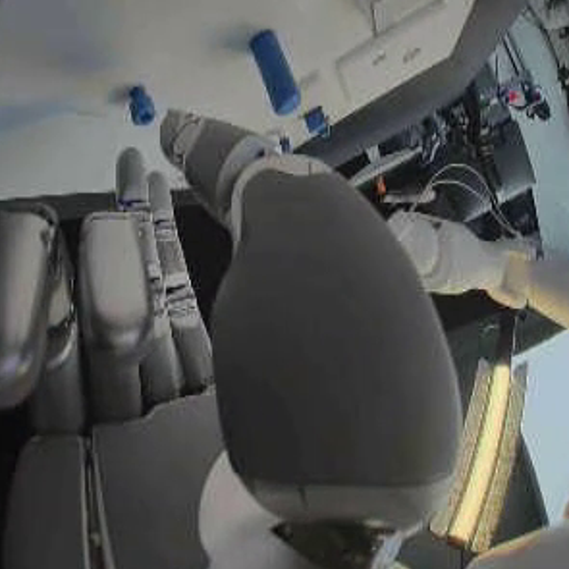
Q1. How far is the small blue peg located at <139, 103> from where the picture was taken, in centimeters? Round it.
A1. Approximately 10 centimeters.

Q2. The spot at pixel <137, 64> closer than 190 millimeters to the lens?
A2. Yes

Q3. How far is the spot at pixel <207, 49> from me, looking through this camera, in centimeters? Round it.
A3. Close to 12 centimeters.

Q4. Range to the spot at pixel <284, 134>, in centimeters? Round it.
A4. I'd estimate 30 centimeters.

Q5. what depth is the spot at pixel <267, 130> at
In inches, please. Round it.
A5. That's 10 inches.

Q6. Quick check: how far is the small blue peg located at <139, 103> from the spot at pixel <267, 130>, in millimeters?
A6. 183 millimeters

